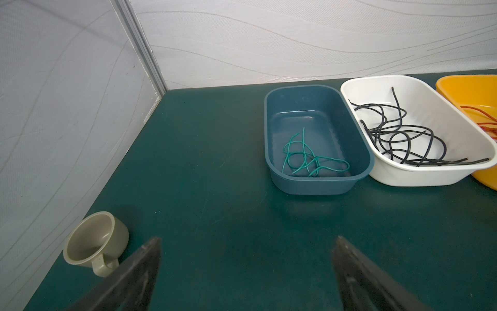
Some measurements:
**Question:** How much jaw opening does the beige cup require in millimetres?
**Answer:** Maybe 75 mm.

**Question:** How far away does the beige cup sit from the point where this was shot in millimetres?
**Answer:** The beige cup sits about 275 mm away.

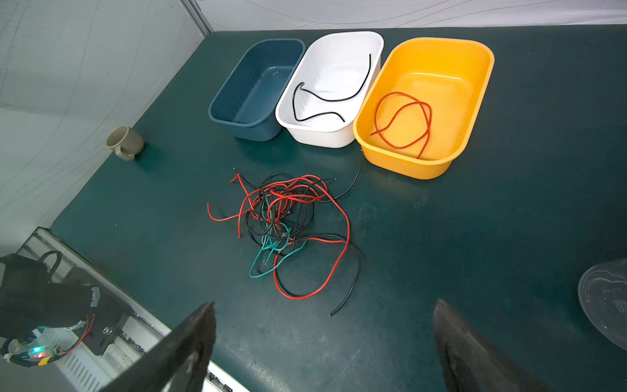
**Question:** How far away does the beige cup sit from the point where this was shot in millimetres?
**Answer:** The beige cup sits about 530 mm away.

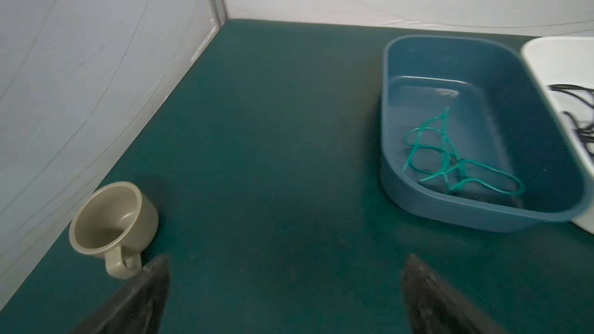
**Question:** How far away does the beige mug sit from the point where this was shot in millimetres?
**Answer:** The beige mug sits about 263 mm away.

